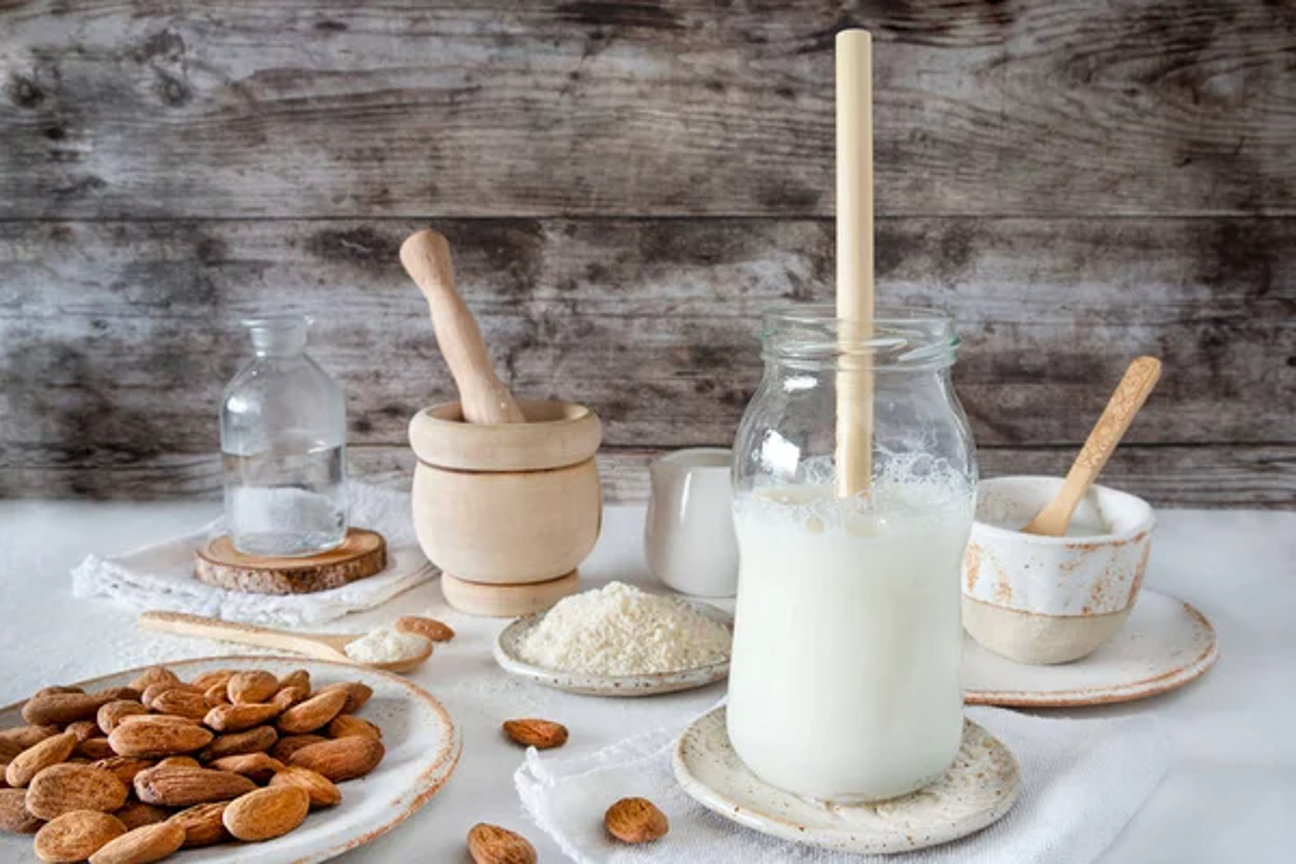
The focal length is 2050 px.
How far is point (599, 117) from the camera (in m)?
1.002
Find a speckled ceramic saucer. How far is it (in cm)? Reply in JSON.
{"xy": [852, 824], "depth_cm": 58.9}
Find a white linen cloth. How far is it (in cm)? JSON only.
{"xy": [201, 599], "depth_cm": 83.0}
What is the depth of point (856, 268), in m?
0.587
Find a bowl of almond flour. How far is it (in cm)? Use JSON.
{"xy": [618, 644], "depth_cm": 72.8}
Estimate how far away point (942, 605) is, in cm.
61.2
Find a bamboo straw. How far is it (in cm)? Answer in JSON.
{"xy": [854, 255], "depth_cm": 58.5}
